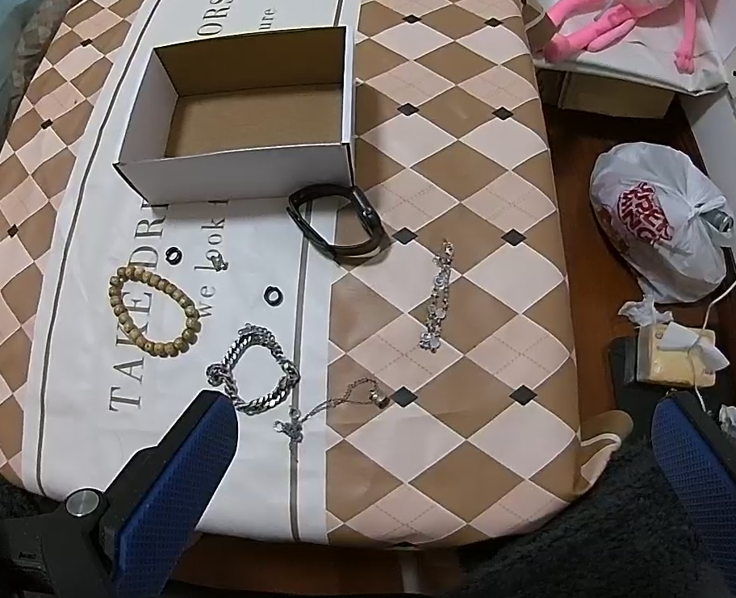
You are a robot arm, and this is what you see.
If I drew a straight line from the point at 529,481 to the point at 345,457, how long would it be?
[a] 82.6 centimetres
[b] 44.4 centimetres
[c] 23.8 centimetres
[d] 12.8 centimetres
[d] 12.8 centimetres
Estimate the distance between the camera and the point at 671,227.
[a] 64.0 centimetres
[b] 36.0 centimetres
[a] 64.0 centimetres
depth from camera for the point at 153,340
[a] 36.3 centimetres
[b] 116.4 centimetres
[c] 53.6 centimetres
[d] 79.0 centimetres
[a] 36.3 centimetres
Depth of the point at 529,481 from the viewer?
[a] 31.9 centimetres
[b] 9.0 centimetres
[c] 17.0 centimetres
[a] 31.9 centimetres
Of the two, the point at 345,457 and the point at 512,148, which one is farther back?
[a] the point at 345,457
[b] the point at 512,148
[b] the point at 512,148
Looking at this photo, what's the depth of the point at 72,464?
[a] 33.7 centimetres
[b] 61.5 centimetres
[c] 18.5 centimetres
[a] 33.7 centimetres
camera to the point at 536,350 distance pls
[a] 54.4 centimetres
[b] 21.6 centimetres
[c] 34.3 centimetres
[c] 34.3 centimetres
